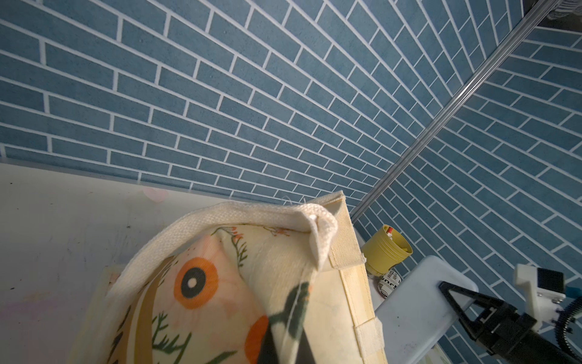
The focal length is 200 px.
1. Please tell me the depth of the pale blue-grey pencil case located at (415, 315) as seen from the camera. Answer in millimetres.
approximately 360 mm
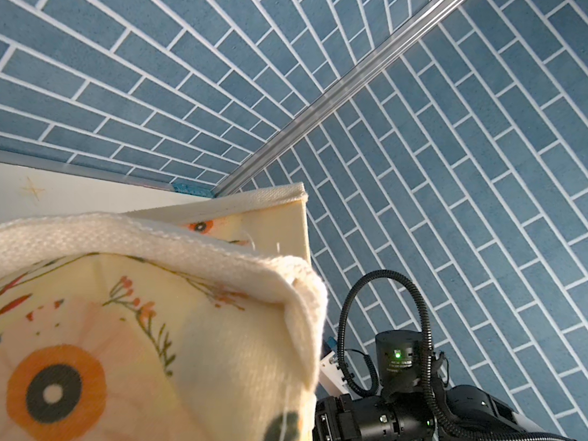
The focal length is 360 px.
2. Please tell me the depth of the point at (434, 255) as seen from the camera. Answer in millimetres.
approximately 764 mm
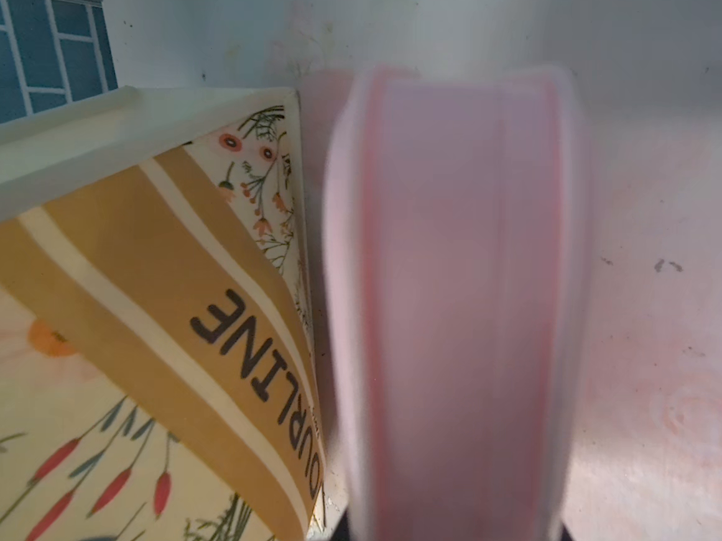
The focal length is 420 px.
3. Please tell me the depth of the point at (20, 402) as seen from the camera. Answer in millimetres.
approximately 167 mm
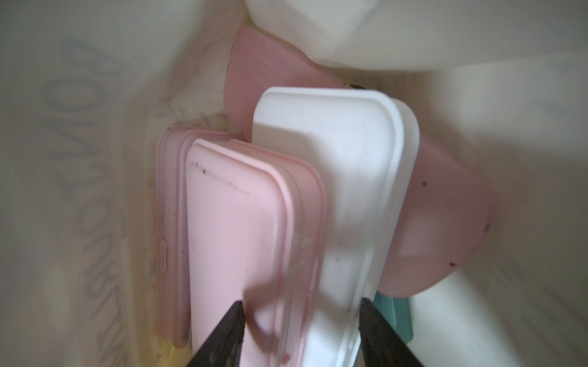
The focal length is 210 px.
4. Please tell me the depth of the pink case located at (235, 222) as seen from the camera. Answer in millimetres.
approximately 89 mm
